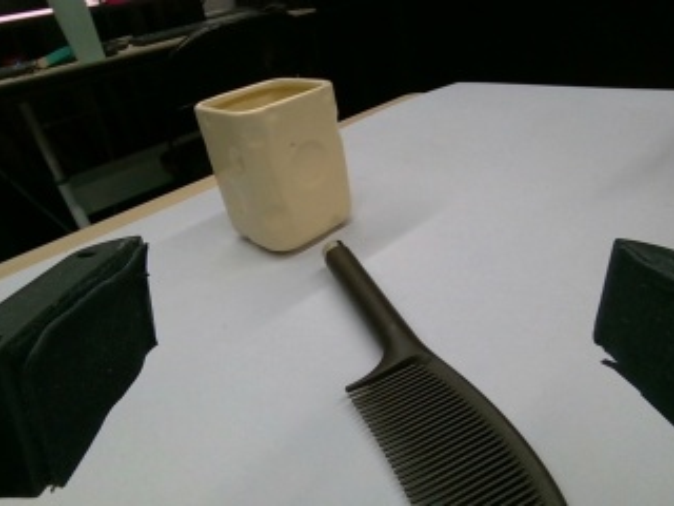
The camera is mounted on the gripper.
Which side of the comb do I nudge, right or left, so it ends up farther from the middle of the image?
left
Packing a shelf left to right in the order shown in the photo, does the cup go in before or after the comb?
before
